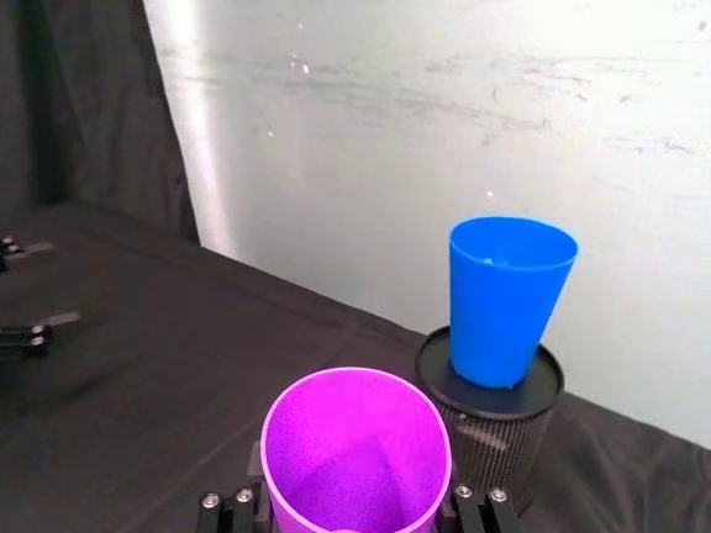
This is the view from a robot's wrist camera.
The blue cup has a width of 5.3 centimeters.
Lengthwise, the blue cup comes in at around 9.7 centimeters.
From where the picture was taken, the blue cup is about 23.1 centimeters away.
